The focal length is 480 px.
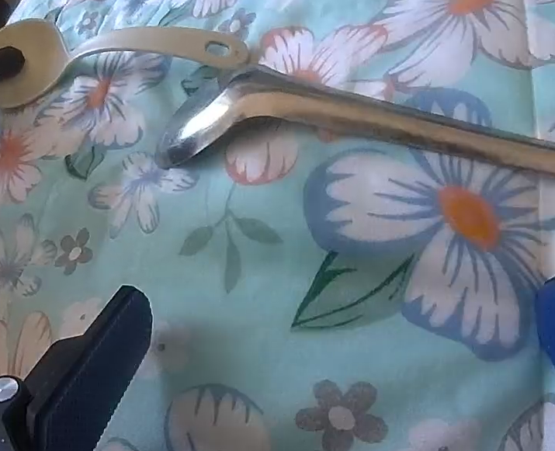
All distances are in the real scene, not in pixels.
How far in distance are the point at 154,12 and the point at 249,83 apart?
4.78 inches

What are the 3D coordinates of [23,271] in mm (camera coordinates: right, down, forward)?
(-99, 21, 167)

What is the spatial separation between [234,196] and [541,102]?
0.092 m

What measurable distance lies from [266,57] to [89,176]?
3.26 inches

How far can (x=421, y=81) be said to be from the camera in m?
0.131

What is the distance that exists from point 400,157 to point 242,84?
0.053 meters

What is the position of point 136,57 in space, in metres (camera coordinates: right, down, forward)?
(-0.067, -0.075, 0.205)

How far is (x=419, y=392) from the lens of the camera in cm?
9.6

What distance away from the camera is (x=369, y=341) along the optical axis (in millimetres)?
107

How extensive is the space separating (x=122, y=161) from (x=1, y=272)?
0.070 m

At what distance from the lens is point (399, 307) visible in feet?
0.357

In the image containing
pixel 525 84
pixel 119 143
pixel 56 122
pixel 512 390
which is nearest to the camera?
pixel 512 390

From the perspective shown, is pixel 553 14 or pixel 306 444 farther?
pixel 553 14

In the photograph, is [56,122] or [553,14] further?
[56,122]

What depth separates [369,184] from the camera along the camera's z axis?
124 millimetres

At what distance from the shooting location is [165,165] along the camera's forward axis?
0.160 m

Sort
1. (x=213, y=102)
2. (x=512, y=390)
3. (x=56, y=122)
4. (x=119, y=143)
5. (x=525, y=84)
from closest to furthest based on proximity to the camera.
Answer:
(x=512, y=390), (x=525, y=84), (x=213, y=102), (x=119, y=143), (x=56, y=122)

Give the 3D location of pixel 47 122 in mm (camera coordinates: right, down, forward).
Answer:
(-112, -45, 208)

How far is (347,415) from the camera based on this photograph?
0.325 feet

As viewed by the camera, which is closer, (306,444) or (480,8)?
(306,444)

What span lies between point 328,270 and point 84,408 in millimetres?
67

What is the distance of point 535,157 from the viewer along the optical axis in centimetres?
10.9

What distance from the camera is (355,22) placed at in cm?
15.5
